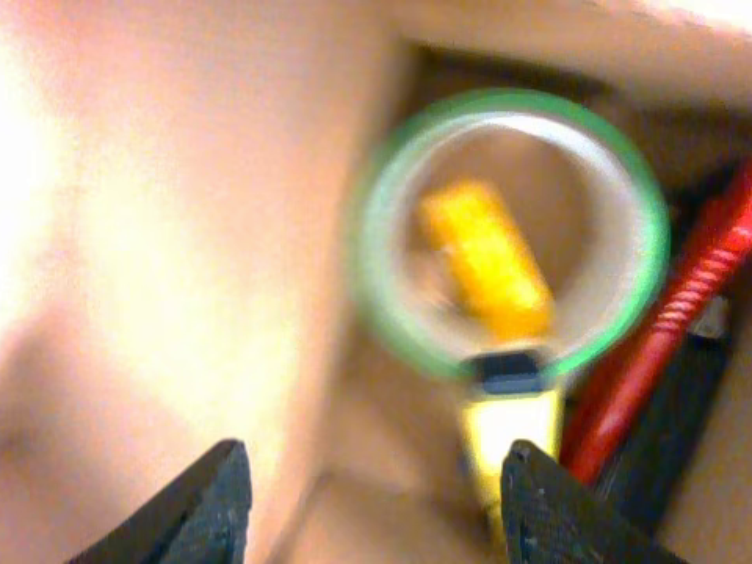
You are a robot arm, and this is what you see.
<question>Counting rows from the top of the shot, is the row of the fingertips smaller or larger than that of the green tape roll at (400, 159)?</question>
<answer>Larger.</answer>
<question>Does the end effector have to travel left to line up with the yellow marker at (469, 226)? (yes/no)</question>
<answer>No.</answer>
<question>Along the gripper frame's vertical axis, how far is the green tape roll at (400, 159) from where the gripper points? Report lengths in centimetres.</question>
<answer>Up 3.7 cm.</answer>
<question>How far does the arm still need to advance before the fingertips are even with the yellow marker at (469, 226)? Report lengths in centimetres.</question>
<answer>8.4 cm.</answer>
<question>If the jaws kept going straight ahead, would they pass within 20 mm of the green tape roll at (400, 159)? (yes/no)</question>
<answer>No.</answer>
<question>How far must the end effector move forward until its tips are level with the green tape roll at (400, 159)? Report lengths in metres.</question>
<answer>0.088 m.</answer>
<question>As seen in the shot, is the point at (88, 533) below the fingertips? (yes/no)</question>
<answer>Yes.</answer>
